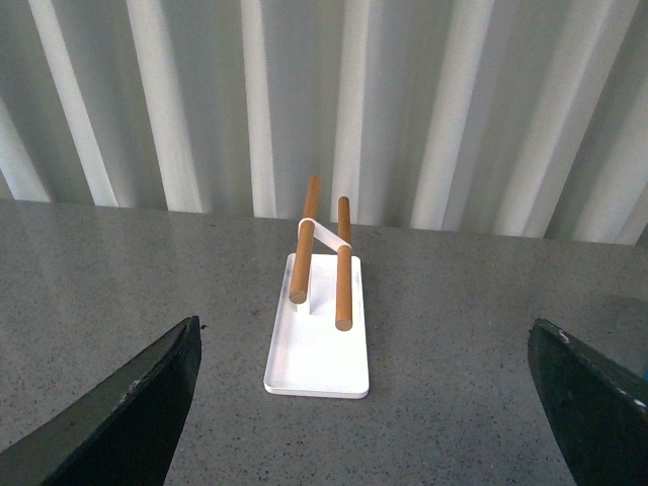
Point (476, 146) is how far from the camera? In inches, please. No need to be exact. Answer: 25 inches
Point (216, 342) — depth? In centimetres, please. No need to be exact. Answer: 46 centimetres
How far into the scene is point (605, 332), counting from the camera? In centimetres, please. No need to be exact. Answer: 50 centimetres
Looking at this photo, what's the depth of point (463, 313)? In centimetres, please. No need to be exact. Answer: 52 centimetres
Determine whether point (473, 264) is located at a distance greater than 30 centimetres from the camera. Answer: yes
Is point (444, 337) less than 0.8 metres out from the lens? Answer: yes
